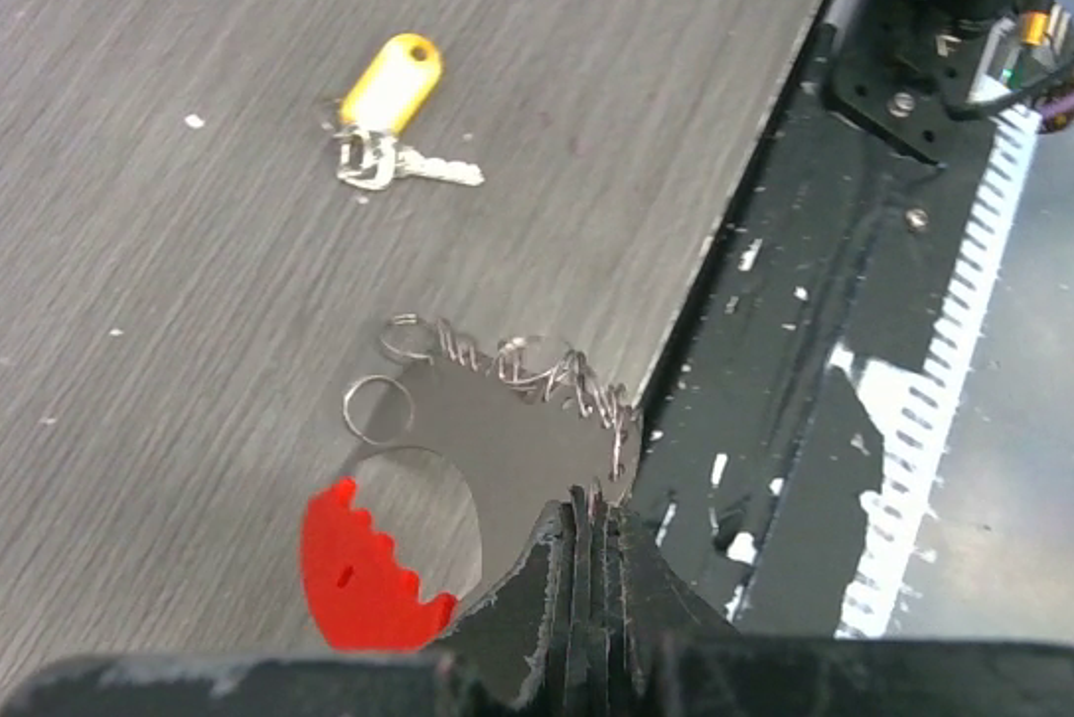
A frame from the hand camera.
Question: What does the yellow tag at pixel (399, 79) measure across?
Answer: 2.3 cm

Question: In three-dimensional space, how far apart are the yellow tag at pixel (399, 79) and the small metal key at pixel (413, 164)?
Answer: 3.2 cm

